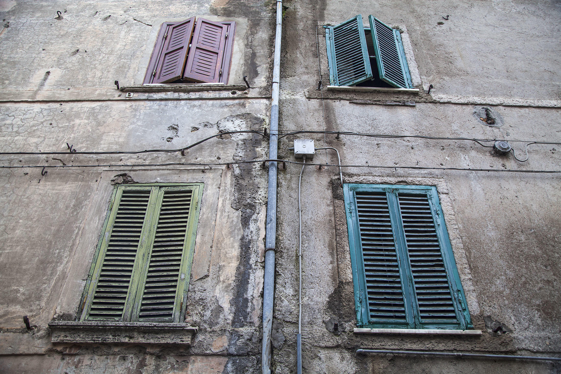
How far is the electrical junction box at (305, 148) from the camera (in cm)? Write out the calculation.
Edge pixels: (293, 148), (314, 148)
Real size ≈ 28.2 cm
Apparent size = 314 − 293 = 21 px
Focal length ≈ 370 px
Distance from the camera = focal length × real size / apparent size = 370 × 28.2 / 21 = 496.9 cm
